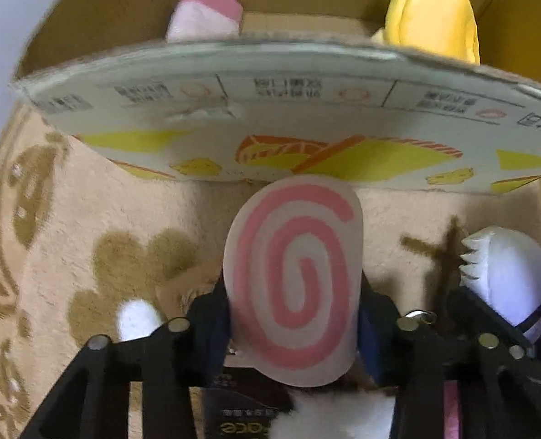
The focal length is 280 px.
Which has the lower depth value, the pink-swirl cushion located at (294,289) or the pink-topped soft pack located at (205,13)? the pink-swirl cushion
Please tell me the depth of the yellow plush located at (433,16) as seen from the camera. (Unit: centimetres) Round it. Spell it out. ten centimetres
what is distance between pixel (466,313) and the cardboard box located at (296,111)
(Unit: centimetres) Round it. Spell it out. twelve centimetres
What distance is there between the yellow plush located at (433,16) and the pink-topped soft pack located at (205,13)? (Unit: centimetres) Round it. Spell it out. fourteen centimetres
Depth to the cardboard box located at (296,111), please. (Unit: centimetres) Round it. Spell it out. seven centimetres
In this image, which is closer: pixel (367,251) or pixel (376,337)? pixel (376,337)
